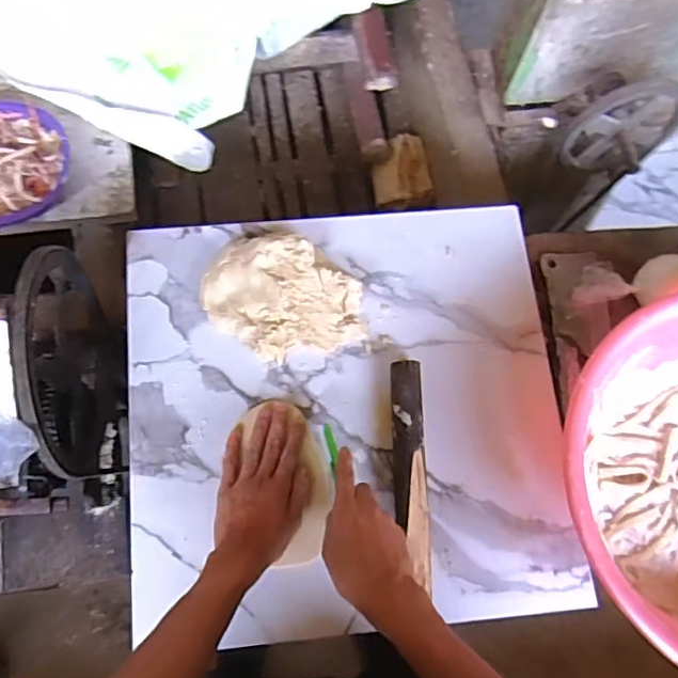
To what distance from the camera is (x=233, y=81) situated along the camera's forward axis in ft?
3.433

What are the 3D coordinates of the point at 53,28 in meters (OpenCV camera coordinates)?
(-0.439, -0.472, 0.980)

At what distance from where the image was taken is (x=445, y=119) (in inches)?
44.81

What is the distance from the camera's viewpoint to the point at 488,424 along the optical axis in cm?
69.7

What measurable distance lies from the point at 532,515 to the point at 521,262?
1.045ft

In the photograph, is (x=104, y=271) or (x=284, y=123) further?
(x=284, y=123)

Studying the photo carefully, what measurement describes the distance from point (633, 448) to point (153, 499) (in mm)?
559

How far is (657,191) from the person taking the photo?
1.883m

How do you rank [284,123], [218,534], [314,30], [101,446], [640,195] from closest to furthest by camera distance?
[218,534] < [101,446] < [314,30] < [284,123] < [640,195]

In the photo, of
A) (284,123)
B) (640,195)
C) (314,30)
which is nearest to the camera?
(314,30)

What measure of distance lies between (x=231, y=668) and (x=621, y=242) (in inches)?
41.66

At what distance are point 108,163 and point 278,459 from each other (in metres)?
0.654

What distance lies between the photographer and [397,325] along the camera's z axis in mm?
732

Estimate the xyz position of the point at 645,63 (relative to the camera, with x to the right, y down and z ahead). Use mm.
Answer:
(503, -445, 1035)

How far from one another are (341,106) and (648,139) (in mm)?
590

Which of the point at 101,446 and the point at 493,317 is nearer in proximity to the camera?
the point at 493,317

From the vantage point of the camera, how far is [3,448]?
0.557m

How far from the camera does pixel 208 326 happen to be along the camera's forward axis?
2.326 ft

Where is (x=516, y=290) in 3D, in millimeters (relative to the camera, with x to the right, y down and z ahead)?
(223, -57, 759)

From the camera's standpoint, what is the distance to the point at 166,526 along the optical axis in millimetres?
627

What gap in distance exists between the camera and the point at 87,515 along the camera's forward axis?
828mm

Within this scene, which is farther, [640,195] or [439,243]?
[640,195]

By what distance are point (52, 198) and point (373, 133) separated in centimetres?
61.1
